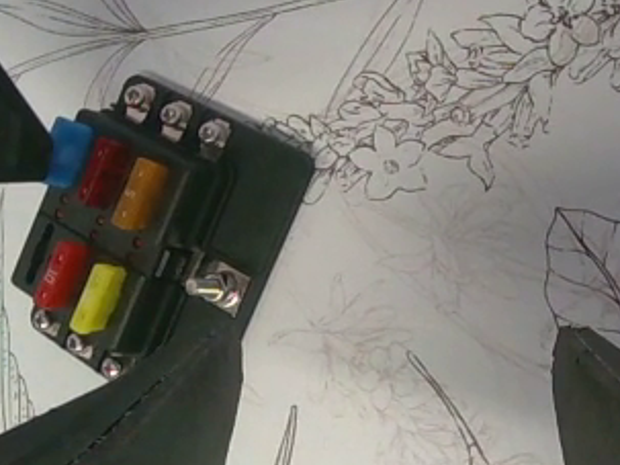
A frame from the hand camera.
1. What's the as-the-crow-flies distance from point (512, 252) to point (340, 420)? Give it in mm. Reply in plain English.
Measured point to point, point (512, 252) and point (340, 420) are 64 mm apart.
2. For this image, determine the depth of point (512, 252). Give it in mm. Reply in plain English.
The depth of point (512, 252) is 194 mm.
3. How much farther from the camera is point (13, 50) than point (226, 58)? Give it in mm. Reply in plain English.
From the camera, point (13, 50) is more distant than point (226, 58) by 43 mm.
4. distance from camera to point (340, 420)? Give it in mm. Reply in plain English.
Point (340, 420) appears at a camera distance of 213 mm.
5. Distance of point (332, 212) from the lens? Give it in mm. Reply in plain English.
From the look of it, point (332, 212) is 220 mm from the camera.
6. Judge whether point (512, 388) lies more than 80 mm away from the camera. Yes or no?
yes
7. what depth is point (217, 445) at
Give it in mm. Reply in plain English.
From the viewpoint of this photo, point (217, 445) is 134 mm away.
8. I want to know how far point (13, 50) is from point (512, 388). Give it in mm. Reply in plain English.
The real-world distance between point (13, 50) and point (512, 388) is approximately 202 mm.
